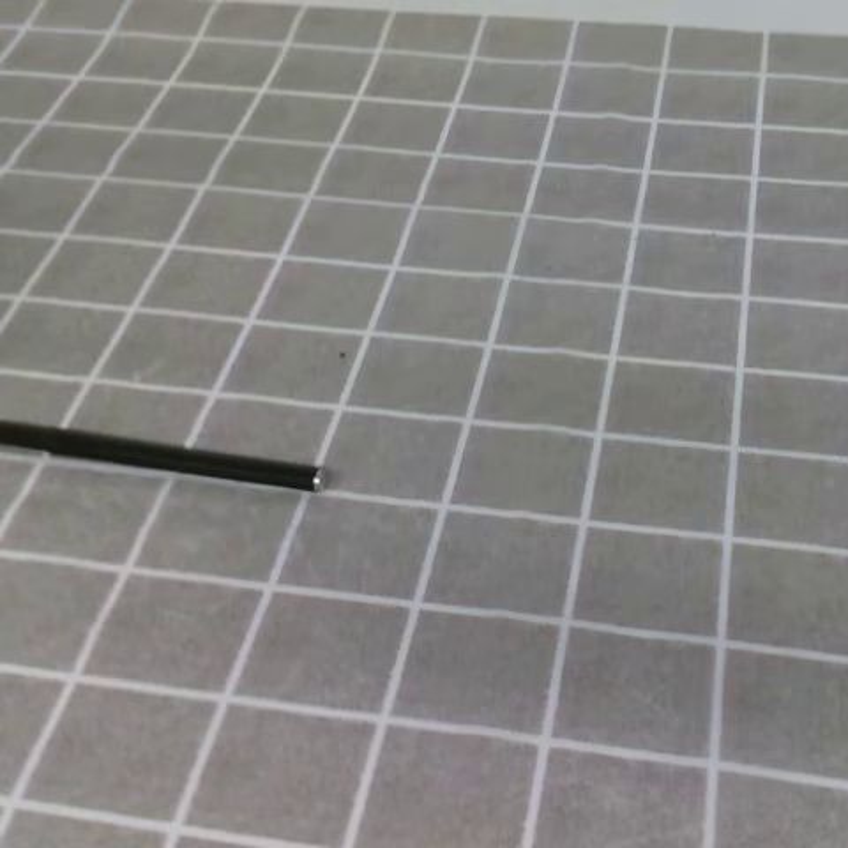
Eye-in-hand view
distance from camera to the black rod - 15.5 inches.
